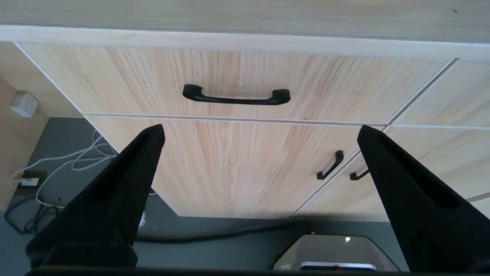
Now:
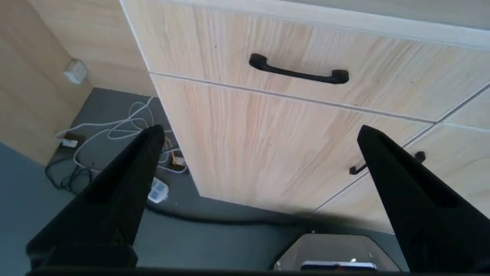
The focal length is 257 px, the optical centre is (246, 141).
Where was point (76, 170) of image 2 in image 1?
[40, 210]
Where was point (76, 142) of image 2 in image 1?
[37, 179]
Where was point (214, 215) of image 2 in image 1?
[196, 232]
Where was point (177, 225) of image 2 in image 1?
[158, 249]
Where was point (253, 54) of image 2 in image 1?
[185, 85]
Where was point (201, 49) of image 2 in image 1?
[130, 86]
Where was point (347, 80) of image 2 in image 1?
[289, 99]
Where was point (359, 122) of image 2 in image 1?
[313, 133]
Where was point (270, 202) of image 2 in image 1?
[249, 211]
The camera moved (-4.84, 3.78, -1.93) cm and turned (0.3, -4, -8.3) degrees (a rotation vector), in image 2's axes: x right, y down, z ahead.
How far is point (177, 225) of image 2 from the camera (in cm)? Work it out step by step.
In image 1: (158, 249)
Lens distortion: small
Without the rotation = (158, 249) rotated by (-0.3, 4, 8.3) degrees = (163, 236)
Shift in x = 163 - 177 = -14 px
Pixels from centre = 163 - 246 = -83 px
Depth = (focal length × move right - pixels from centre × move ahead) / shift = (257 × (-4.84) - (-83) × (-1.93)) / (-14) = (-1243.88 - 160.19) / (-14) = -1404.07 / (-14) = 100.3 cm
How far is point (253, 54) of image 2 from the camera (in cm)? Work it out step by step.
In image 1: (185, 85)
Lens distortion: small
Without the rotation = (185, 85) rotated by (-0.3, 4, 8.3) degrees = (212, 80)
Shift in x = 212 - 253 = -41 px
Pixels from centre = 212 - 246 = -34 px
Depth = (focal length × move right - pixels from centre × move ahead) / shift = (257 × (-4.84) - (-34) × (-1.93)) / (-41) = (-1243.88 - 65.62) / (-41) = -1309.5 / (-41) = 31.9 cm
